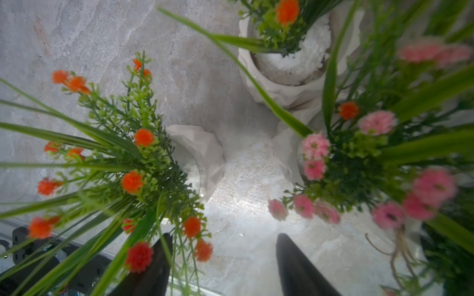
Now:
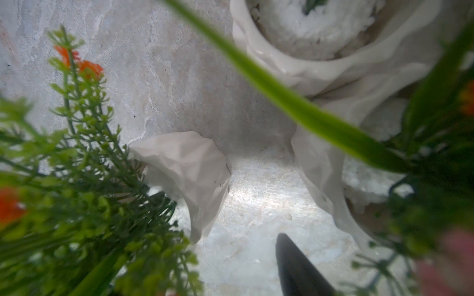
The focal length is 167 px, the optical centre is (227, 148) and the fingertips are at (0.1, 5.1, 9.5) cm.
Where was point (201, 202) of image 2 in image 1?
[207, 171]
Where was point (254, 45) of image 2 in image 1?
[251, 71]
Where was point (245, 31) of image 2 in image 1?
[245, 62]
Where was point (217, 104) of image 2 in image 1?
[219, 107]
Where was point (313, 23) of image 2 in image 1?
[287, 62]
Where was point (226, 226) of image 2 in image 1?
[219, 205]
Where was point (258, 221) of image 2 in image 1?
[244, 201]
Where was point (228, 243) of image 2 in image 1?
[219, 219]
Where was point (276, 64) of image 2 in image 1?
[263, 85]
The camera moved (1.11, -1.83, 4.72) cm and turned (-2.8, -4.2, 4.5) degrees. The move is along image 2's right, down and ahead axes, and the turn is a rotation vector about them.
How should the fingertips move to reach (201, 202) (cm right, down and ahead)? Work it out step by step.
In image 1: (207, 171)
Lens distortion: small
Corrected for the turn = (207, 171) rotated by (2.8, 4.2, -4.5) degrees = (221, 164)
Shift in y = 164 - 202 = -38 px
Pixels from centre = 164 - 148 = 16 px
Depth = (focal length * move down - pixels from centre * move ahead) / shift = (167 * (-1.83) - 16 * 4.72) / (-38) = (-305.61 - 75.52) / (-38) = -381.13 / (-38) = 10.0 cm
Right of the camera ~ -1.6 cm
Down from the camera ~ 3.1 cm
From the fingertips = (right, down, depth) - fingertips = (-1.6, 3.1, 10.0) - (0.1, 5.1, 9.5) = (-1.7, -2.0, 0.5) cm
Between the fingers? maybe
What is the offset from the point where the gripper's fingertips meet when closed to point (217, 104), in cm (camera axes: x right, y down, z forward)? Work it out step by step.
In image 1: (219, 107)
Lens distortion: small
Corrected for the turn = (219, 107) rotated by (2.8, 4.2, -4.5) degrees = (228, 99)
Shift in x = 228 - 217 = 11 px
Pixels from centre = 228 - 227 = 1 px
Depth = (focal length * move right - pixels from centre * move ahead) / shift = (167 * 1.11 - 1 * 4.72) / 11 = (185.37 - 4.72) / 11 = 180.65 / 11 = 16.4 cm
Right of the camera ~ -1.0 cm
Down from the camera ~ -4.0 cm
From the fingertips = (right, down, depth) - fingertips = (-1.0, -4.0, 16.4) - (0.1, 5.1, 9.5) = (-1.1, -9.1, 6.9) cm
Between the fingers? no
